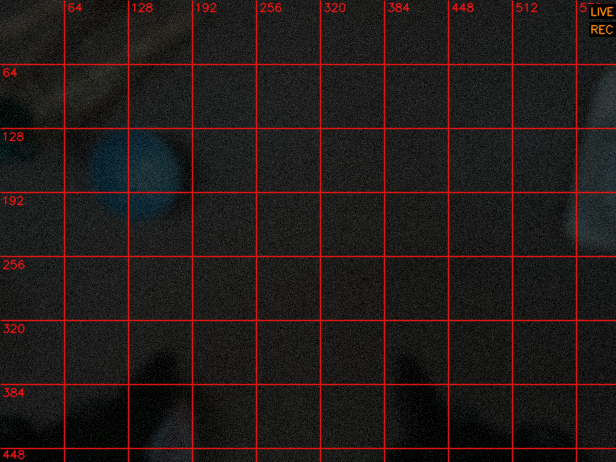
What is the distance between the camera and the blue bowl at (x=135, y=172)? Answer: about 585 millimetres
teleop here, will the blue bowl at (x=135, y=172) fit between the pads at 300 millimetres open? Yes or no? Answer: yes
